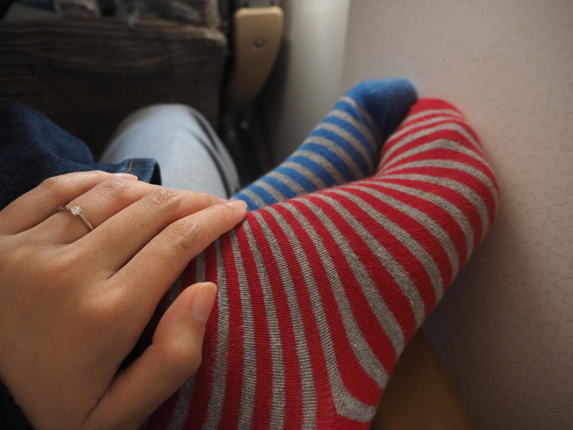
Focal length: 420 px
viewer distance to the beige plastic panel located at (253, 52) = 64.0 cm
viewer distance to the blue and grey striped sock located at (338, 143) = 35.7 cm
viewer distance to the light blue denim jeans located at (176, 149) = 38.6 cm
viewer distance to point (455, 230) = 26.6 cm
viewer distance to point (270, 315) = 22.4 cm
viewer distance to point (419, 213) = 26.3 cm
